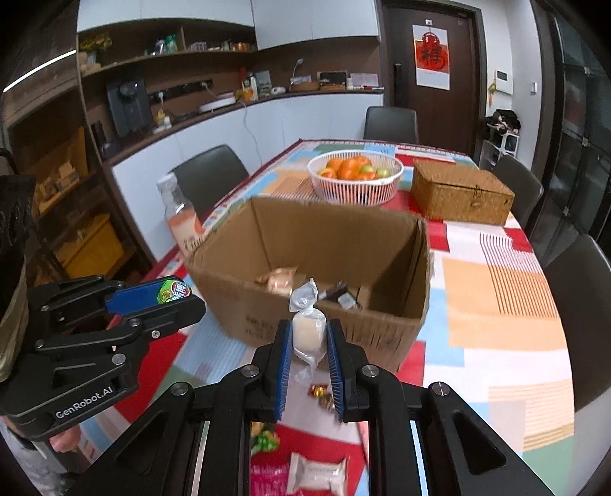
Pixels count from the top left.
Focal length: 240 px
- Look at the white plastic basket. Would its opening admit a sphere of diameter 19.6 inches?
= No.
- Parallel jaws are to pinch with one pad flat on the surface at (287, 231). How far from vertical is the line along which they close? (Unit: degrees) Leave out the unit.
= 90
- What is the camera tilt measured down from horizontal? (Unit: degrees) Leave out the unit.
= 39
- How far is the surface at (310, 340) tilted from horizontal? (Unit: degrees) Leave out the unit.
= 48
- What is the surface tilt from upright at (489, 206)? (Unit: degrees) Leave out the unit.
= 3
